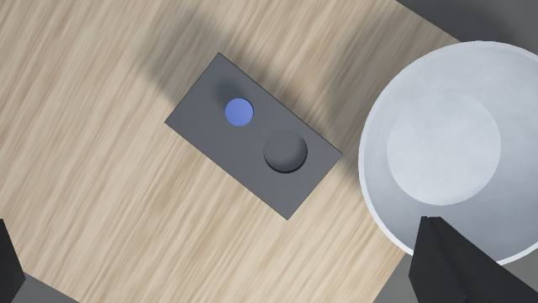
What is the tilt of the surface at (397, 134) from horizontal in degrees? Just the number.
0

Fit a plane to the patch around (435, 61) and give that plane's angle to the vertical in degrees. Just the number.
22

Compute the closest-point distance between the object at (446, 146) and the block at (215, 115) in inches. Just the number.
0.4

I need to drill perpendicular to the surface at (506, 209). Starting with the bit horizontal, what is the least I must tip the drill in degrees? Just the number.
34

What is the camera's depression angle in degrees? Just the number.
82

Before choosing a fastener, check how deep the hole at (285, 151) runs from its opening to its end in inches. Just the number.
0.3

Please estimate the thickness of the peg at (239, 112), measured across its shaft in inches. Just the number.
0.6

